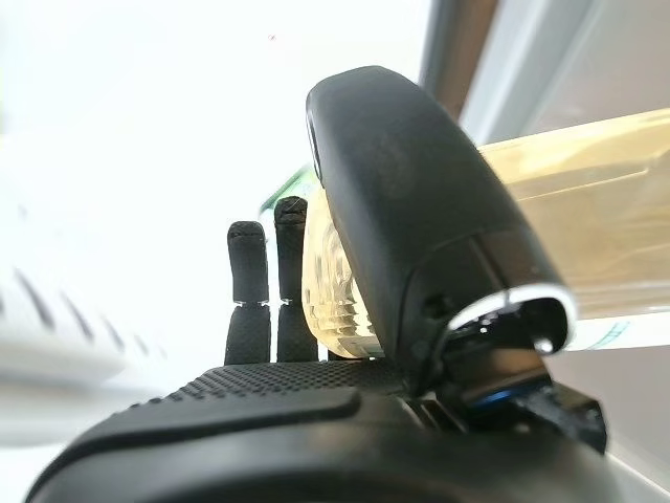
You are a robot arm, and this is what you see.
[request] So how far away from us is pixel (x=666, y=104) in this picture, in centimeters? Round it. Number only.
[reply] 19
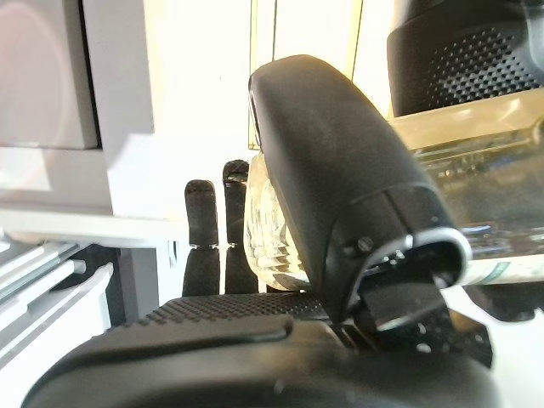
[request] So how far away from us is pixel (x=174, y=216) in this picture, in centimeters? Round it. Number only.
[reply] 23
